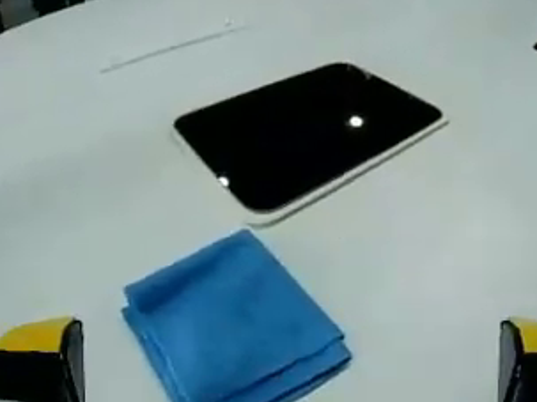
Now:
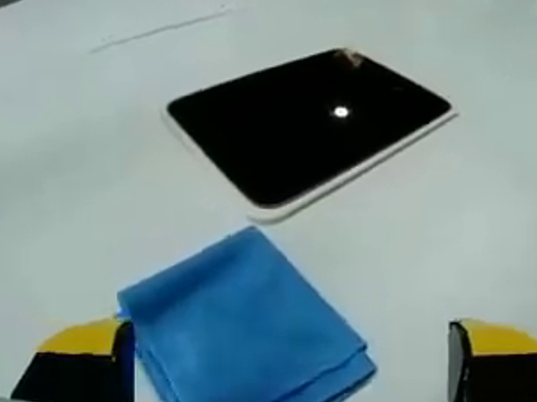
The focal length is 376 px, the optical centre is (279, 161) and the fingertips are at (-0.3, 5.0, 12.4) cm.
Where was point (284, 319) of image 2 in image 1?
[269, 311]
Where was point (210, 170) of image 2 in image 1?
[211, 181]
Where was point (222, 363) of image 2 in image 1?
[213, 349]
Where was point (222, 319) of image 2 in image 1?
[214, 311]
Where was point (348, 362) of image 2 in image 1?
[325, 349]
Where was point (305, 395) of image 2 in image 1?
[284, 378]
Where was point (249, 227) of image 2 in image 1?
[242, 230]
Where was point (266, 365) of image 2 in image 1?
[250, 351]
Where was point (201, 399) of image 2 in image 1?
[193, 379]
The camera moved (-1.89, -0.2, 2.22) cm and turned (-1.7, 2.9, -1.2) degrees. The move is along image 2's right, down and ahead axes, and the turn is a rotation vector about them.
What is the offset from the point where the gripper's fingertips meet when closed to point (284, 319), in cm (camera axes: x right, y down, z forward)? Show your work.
In image 1: (269, 311)
Lens distortion: small
With the camera's turn undone = (269, 311) rotated by (1.7, -2.9, 1.2) degrees = (247, 298)
Shift in x = 247 - 284 = -37 px
Pixels from centre = 247 - 279 = -32 px
Depth = (focal length · move right - pixels from centre · move ahead) / shift = (376 · (-1.89) - (-32) · 2.22) / (-37) = (-710.64 - (-71.04)) / (-37) = -639.6 / (-37) = 17.3 cm
Right of the camera ≈ 0.2 cm
Down from the camera ≈ 7.8 cm
From the fingertips = (right, down, depth) - fingertips = (0.2, 7.8, 17.3) - (-0.3, 5.0, 12.4) = (0.5, 2.8, 4.9) cm
Would the fingertips close on that exact spot? no
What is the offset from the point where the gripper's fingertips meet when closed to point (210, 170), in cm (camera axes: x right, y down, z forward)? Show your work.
In image 1: (211, 181)
Lens distortion: small
With the camera's turn undone = (211, 181) rotated by (1.7, -2.9, 1.2) degrees = (191, 168)
Shift in x = 191 - 210 = -19 px
Pixels from centre = 191 - 279 = -88 px
Depth = (focal length · move right - pixels from centre · move ahead) / shift = (376 · (-1.89) - (-88) · 2.22) / (-19) = (-710.64 - (-195.36)) / (-19) = -515.28 / (-19) = 27.1 cm
Right of the camera = (x - centre x) · depth / focal length = (210 - 279) · 27.1 / 376 = -5.0 cm
Down from the camera = (y - centre y) · depth / focal length = (170 - 161) · 27.1 / 376 = 0.6 cm
From the fingertips = (right, down, depth) - fingertips = (-5.0, 0.6, 27.1) - (-0.3, 5.0, 12.4) = (-4.7, -4.4, 14.7) cm
Would the fingertips close on that exact spot? no
